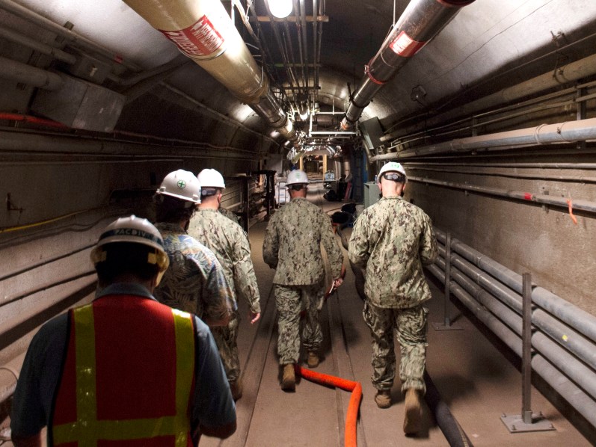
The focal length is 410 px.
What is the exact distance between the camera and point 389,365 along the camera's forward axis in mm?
3253

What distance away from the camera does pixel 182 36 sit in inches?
94.9

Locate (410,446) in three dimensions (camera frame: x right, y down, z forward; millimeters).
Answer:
(763, 1522, 2840)

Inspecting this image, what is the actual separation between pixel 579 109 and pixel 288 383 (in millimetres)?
3073

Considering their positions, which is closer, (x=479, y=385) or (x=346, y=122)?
(x=479, y=385)

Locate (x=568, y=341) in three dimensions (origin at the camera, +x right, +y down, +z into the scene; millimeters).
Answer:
(1773, 777, 2759)

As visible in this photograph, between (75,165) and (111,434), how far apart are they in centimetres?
327

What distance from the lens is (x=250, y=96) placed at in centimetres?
490

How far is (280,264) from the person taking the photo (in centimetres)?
380

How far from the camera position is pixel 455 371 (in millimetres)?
3849

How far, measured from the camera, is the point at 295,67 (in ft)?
26.5

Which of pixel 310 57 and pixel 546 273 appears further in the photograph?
pixel 310 57

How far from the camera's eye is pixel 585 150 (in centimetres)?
285

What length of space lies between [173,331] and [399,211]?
7.48ft

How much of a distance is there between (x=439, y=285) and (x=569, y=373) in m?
3.68

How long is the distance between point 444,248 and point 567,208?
8.60 ft

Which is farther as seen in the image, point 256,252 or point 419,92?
point 256,252

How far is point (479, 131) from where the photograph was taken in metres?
4.87

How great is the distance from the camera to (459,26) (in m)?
3.83

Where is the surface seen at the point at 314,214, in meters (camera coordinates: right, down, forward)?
(0.15, -0.09, 3.87)

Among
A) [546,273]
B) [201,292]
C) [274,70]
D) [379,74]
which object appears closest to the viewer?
[201,292]

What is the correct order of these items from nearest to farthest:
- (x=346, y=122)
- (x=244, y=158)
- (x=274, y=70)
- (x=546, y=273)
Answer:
1. (x=546, y=273)
2. (x=274, y=70)
3. (x=346, y=122)
4. (x=244, y=158)

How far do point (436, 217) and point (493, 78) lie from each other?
10.3 ft
